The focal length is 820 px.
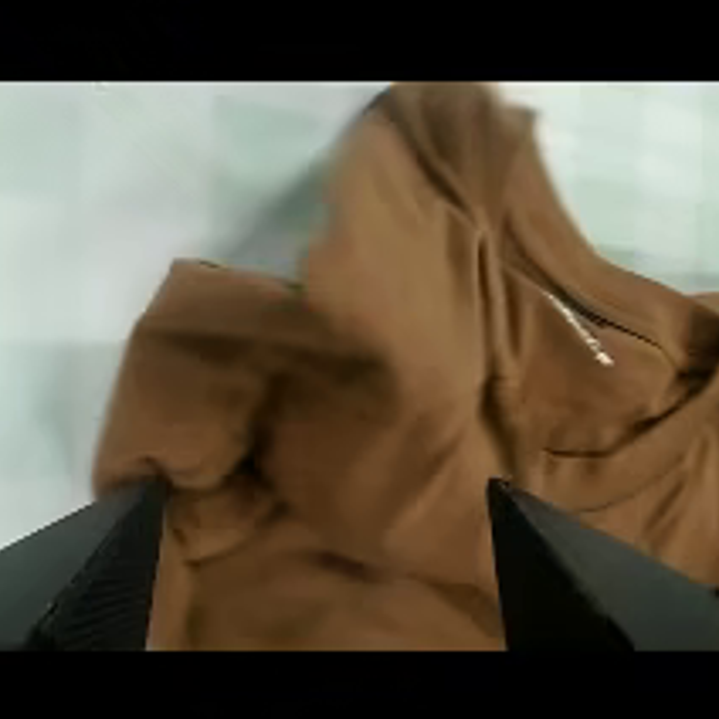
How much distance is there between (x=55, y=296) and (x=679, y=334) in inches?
9.93

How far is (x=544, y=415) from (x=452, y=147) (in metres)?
0.109

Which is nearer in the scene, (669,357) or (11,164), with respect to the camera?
(11,164)

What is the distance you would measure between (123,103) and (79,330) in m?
0.069

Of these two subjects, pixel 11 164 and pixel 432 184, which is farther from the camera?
pixel 432 184

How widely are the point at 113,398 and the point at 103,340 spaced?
0.70 inches

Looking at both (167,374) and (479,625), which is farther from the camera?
(479,625)

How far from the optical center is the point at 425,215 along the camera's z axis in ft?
0.938

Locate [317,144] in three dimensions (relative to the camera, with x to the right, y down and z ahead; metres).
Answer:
(-0.014, -0.073, 0.278)

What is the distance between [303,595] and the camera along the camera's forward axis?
0.912 ft

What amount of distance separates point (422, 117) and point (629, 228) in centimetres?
12.0

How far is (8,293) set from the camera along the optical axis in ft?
0.755

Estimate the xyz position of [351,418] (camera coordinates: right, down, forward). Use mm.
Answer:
(-3, 19, 256)

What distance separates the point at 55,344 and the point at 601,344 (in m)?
0.200

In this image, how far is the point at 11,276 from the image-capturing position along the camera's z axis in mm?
230

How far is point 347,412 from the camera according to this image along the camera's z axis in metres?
0.256

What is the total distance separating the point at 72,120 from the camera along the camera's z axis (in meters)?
0.237

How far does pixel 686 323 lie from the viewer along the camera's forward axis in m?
0.352

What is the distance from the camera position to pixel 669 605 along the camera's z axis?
0.079 metres

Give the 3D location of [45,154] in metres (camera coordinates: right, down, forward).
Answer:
(-0.090, -0.059, 0.233)

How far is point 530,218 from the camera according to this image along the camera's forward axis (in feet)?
1.040
